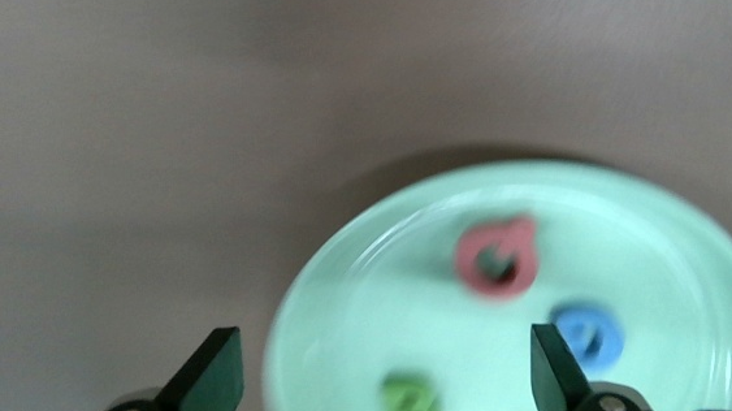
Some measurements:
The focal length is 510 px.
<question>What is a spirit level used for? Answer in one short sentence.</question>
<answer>It is used to check whether a surface is level or upright.</answer>
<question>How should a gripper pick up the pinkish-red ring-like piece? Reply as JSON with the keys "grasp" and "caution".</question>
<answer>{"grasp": "Close the fingers gently across the outer edges of the piece from above", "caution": "Avoid pressing down hard on the surface beneath it"}</answer>
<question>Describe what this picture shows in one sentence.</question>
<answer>A robot gripper's two dark fingers reach in from the bottom over a pale green round plate holding small pinkish-red, blue and green pieces, on a plain grey-brown surface.</answer>
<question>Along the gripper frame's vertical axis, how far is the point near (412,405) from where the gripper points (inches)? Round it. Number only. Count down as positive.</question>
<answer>3</answer>
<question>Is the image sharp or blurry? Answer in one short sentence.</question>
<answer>The image is blurry, especially around the small coloured pieces.</answer>
